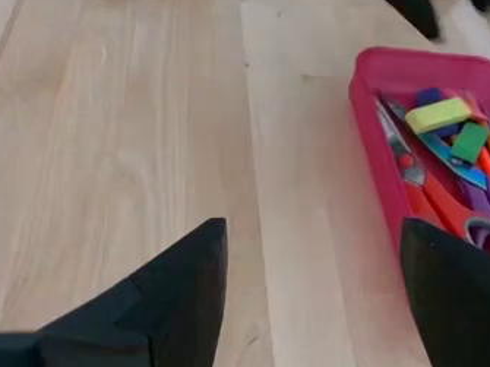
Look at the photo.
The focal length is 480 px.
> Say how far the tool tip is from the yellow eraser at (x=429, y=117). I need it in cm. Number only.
29.1
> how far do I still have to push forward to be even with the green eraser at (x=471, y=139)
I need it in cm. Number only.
25.0
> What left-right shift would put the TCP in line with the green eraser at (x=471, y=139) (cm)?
right 14.7
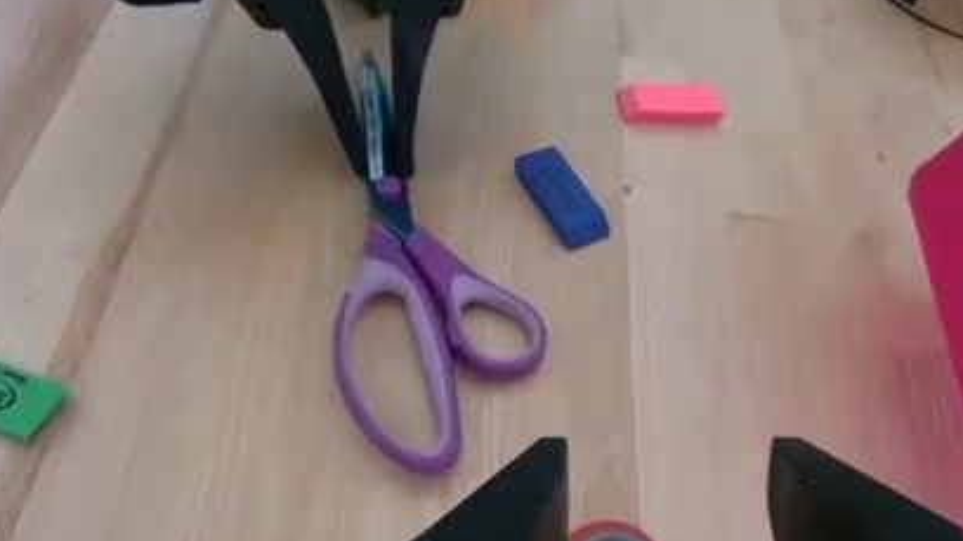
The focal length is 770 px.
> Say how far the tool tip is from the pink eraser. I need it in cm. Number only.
28.5
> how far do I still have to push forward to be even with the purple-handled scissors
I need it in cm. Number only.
18.1
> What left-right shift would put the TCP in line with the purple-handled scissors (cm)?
left 7.8
